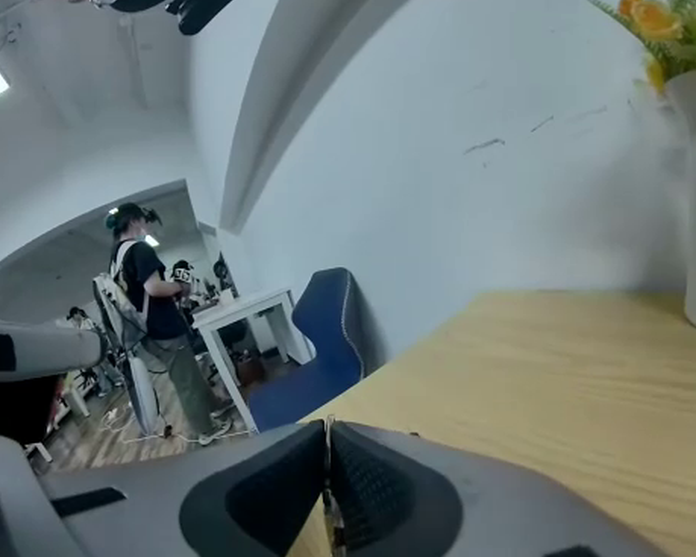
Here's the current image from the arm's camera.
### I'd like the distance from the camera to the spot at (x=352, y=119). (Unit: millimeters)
Approx. 593 mm.

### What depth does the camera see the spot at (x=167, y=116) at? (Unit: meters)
Approx. 2.089 m.

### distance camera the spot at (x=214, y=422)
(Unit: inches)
Approx. 54.5 in.

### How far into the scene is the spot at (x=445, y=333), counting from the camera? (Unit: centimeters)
Approx. 35.2 cm.

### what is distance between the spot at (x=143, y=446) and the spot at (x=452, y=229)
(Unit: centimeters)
Approx. 267.5 cm.

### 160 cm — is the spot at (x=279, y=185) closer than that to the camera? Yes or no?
Yes.

